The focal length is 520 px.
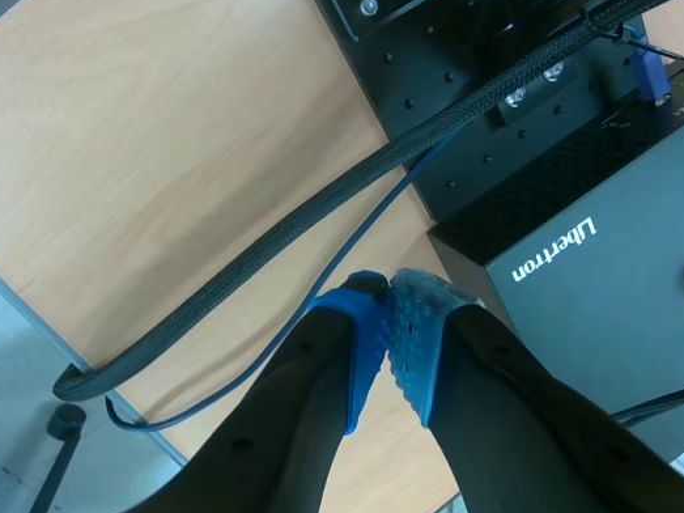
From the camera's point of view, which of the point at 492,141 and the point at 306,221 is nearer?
the point at 306,221

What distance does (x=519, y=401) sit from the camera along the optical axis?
80 millimetres

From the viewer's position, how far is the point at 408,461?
1.348 ft

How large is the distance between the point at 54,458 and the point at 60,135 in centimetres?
106.2

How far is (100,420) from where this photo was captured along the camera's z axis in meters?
1.093

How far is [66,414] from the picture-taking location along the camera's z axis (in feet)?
3.451

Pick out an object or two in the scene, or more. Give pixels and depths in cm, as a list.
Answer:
- black box (599, 225): 29.9 cm

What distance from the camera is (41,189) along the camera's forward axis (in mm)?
283

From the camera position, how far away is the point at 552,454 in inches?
2.77

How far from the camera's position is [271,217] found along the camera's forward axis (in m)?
0.323

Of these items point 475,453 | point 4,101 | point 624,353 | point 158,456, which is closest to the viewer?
point 475,453

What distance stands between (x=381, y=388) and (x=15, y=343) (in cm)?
91.6

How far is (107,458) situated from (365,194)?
1.074m

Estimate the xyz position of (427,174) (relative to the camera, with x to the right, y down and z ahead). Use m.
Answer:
(0.055, -0.053, 0.337)

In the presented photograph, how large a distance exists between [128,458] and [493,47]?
116.4 centimetres

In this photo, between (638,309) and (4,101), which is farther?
(638,309)

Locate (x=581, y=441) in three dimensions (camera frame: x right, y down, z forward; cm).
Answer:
(3.3, 2.5, 6.9)

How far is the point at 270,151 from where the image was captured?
0.312 metres
